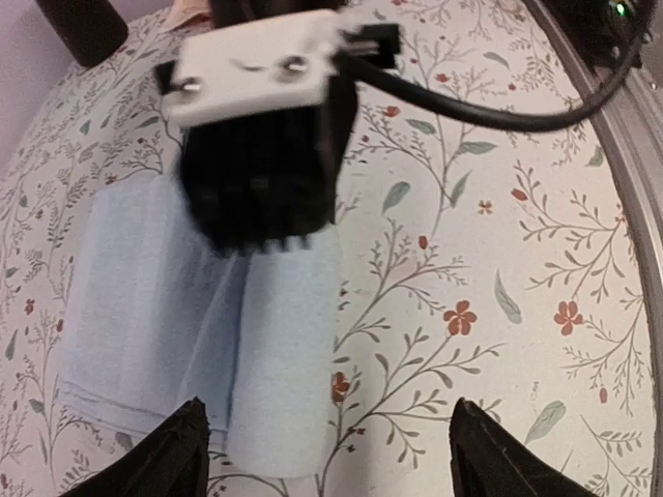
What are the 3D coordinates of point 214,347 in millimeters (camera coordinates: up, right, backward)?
(-57, -63, -182)

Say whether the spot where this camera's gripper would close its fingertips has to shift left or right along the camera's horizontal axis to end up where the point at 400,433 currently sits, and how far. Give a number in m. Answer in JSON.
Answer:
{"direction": "right", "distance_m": 0.035}

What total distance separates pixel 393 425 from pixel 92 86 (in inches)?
20.63

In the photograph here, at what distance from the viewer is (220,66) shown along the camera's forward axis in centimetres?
7.6

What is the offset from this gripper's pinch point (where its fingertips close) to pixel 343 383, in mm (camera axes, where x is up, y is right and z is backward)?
(-20, 7, -78)

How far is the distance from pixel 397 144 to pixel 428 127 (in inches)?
1.05

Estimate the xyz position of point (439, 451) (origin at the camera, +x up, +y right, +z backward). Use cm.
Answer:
(-10.2, 5.4, -14.6)

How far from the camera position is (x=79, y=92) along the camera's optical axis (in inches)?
15.28

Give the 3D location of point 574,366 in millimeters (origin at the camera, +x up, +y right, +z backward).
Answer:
(-65, 130, -147)

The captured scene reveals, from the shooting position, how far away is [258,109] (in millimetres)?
69

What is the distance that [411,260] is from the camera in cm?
19.2

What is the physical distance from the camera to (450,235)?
0.635 ft

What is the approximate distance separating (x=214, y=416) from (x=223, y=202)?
5.93 inches

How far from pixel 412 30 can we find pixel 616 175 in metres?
0.219

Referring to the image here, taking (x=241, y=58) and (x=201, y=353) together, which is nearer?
(x=241, y=58)

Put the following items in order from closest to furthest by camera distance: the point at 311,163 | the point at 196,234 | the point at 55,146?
the point at 311,163 < the point at 196,234 < the point at 55,146

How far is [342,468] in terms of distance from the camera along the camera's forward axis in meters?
0.152

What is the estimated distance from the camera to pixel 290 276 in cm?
18.1

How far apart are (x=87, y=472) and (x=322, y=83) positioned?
272 millimetres

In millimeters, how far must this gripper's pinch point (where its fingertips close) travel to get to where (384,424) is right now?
80

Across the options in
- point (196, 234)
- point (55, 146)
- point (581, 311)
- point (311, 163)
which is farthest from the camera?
point (55, 146)

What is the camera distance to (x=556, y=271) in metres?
0.170

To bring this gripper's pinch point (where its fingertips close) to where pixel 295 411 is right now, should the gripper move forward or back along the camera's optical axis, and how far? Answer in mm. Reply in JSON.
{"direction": "forward", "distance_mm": 57}

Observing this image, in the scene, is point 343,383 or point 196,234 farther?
point 196,234

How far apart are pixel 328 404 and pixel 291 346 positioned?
0.035 m

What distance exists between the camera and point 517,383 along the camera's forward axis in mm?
152

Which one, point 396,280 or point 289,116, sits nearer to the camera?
point 289,116
